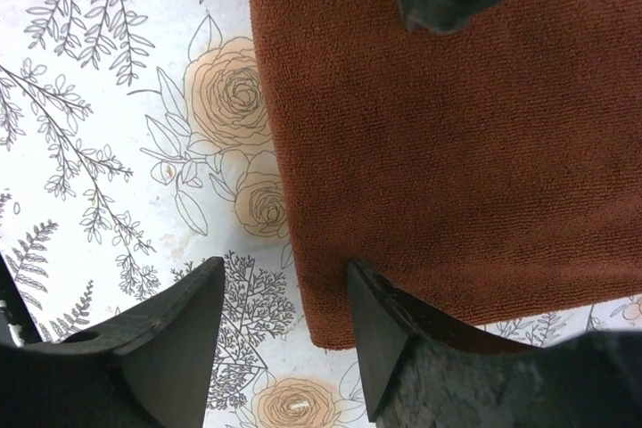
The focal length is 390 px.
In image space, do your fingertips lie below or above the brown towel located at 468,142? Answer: Below
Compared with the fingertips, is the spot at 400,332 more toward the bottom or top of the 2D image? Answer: Bottom
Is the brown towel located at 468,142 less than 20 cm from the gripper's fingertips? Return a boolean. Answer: True
